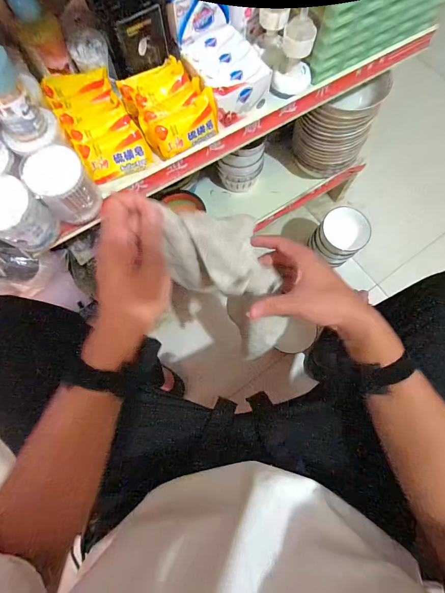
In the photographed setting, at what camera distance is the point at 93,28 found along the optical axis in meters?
0.45

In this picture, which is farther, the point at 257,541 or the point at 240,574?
the point at 257,541

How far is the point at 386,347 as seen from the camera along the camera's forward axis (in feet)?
1.07

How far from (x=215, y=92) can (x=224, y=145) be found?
7.9 centimetres

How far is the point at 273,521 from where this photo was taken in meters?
0.29

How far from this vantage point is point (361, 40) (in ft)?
1.62

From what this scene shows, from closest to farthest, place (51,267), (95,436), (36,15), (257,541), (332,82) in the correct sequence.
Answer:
1. (257,541)
2. (95,436)
3. (36,15)
4. (332,82)
5. (51,267)

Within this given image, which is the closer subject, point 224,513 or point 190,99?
point 224,513

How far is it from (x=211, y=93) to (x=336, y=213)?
48.5 centimetres

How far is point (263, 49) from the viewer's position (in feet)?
1.66

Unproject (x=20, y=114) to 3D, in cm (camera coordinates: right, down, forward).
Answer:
(-22.9, -20.7, 34.4)

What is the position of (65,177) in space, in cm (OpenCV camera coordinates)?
(-18.7, -14.1, 36.1)

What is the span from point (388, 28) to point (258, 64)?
0.812 ft

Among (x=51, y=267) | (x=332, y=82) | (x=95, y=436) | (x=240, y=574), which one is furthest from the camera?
(x=51, y=267)

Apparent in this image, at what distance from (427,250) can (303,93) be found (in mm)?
1485

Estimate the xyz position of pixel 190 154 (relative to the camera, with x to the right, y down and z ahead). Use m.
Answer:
(-0.050, -0.222, 0.472)

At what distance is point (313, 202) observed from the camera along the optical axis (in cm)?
101.3

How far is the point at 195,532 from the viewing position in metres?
0.27

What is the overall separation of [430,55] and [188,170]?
2.01m

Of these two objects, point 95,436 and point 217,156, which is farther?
point 217,156

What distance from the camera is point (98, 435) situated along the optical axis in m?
0.31

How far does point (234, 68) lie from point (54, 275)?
20.59 inches

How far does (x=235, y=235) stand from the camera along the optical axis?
0.36 m
